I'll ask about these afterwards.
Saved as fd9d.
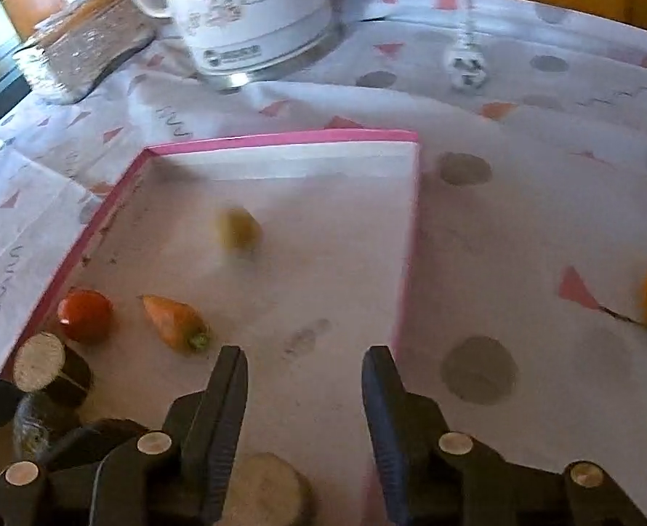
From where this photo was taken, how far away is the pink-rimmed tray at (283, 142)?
0.250 m
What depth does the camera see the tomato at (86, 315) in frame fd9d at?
0.205 m
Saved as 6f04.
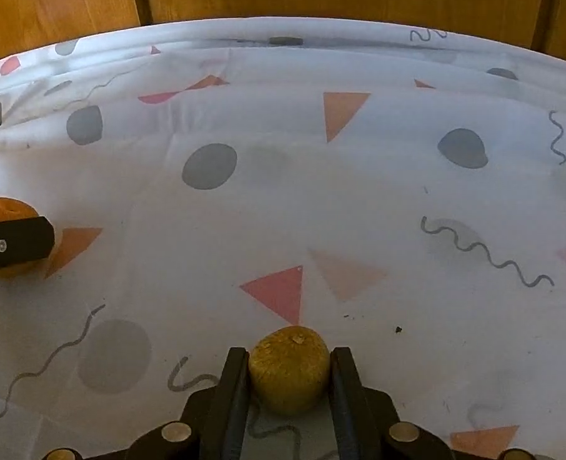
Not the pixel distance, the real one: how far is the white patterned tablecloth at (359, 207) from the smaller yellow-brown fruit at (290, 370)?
0.090 m
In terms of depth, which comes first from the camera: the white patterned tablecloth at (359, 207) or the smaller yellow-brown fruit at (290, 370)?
The smaller yellow-brown fruit
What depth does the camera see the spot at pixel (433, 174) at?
0.183 m
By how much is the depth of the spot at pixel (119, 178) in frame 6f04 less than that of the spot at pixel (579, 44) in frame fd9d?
0.098 m
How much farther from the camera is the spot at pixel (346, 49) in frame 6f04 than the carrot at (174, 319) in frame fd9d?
0.100 m
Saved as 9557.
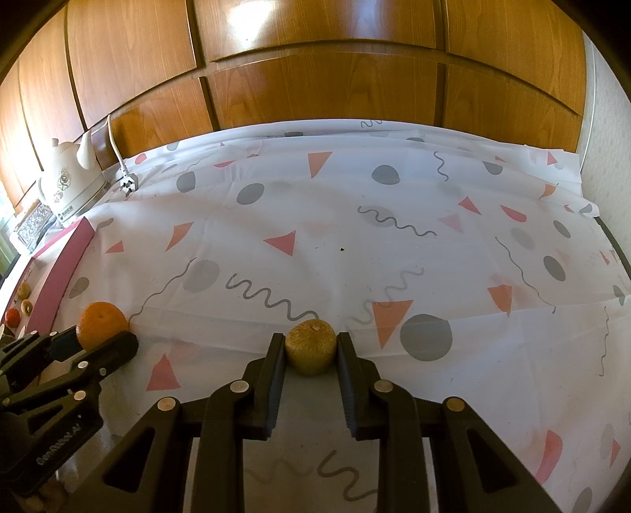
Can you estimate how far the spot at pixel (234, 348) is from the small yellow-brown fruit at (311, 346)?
0.047 m
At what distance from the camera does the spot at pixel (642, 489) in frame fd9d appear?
0.123 m
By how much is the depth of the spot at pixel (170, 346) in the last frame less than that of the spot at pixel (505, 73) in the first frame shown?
0.172 m
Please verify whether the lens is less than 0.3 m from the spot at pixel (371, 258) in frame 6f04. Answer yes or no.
Yes
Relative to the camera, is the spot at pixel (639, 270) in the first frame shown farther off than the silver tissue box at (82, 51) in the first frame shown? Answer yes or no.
No
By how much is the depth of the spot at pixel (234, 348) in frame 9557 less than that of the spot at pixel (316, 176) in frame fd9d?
0.131 m
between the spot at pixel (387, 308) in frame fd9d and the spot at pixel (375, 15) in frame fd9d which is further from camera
The spot at pixel (375, 15) in frame fd9d
